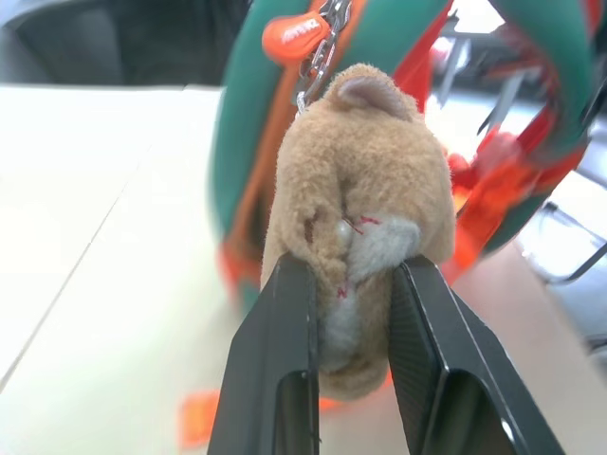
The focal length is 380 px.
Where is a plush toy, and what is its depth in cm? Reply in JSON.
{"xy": [365, 190], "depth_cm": 8.1}
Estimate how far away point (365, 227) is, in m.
0.080
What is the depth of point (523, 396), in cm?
5.6
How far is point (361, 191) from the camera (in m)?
0.081
